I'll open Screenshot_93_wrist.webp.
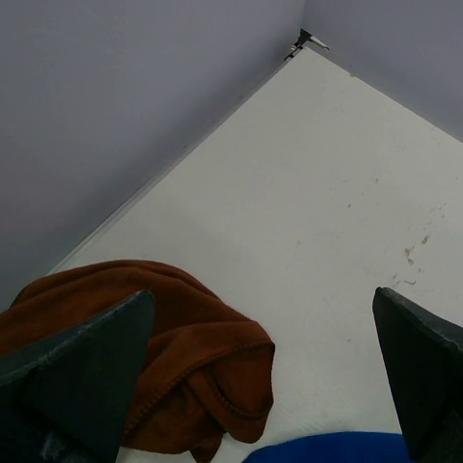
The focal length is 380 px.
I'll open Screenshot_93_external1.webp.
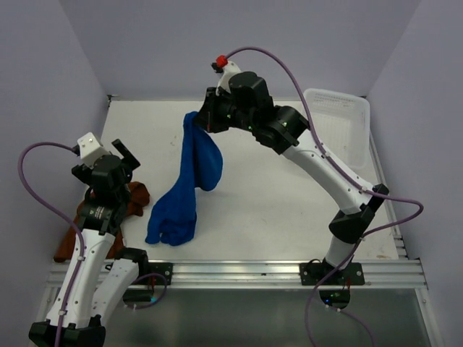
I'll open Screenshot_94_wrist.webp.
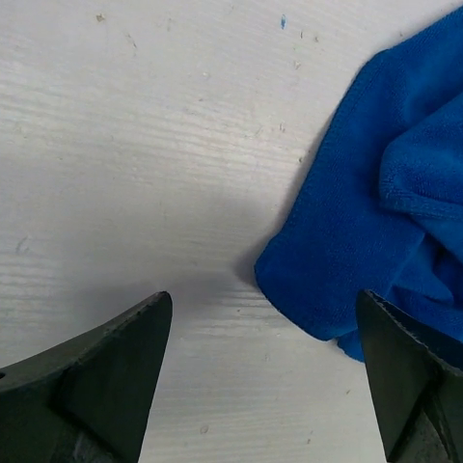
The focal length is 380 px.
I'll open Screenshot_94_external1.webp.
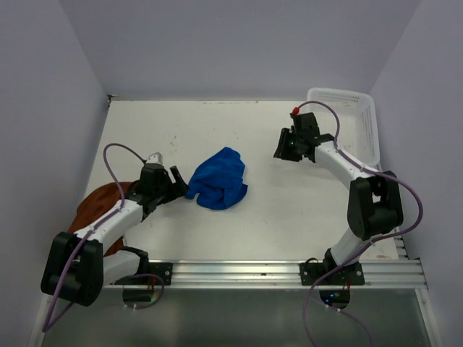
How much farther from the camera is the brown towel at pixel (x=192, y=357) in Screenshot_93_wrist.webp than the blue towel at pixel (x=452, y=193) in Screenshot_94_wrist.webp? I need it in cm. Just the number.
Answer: 14
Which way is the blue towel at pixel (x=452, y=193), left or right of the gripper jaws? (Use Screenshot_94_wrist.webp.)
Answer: right
